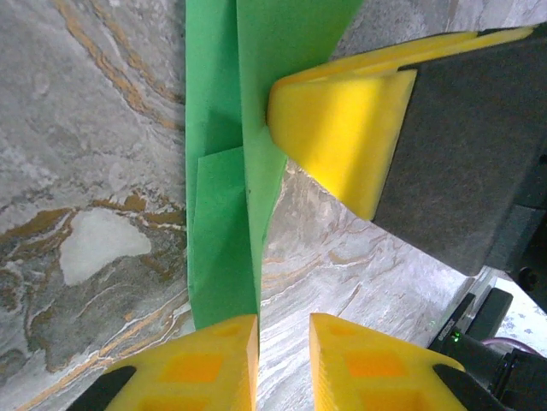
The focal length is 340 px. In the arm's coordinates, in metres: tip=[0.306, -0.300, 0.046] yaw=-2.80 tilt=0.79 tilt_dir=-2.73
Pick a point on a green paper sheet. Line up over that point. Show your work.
Green paper sheet: at (245, 43)
Where the gripper would land: (220, 287)
Offset right in the picture ≈ 0.011 m
Offset up in the picture ≈ 0.073 m
Picture right, in the arm's axes = (cos(yaw), sin(yaw)) = (cos(-2.80), sin(-2.80)) = (-0.942, -0.335)
Picture up, in the arm's axes = (-sin(yaw), cos(yaw)) = (0.335, -0.942)
Move = offset right · picture right + offset up · picture up = 0.011 · (-0.942, -0.335) + 0.073 · (0.335, -0.942) = (0.014, -0.072) m
Goal = tip + move = (0.306, -0.300) + (0.014, -0.072) = (0.320, -0.372) m
Length of the move = √(0.014² + (-0.072)²) = 0.073 m
Lined up already (within 0.02 m)? 0.073 ≥ 0.02, so no
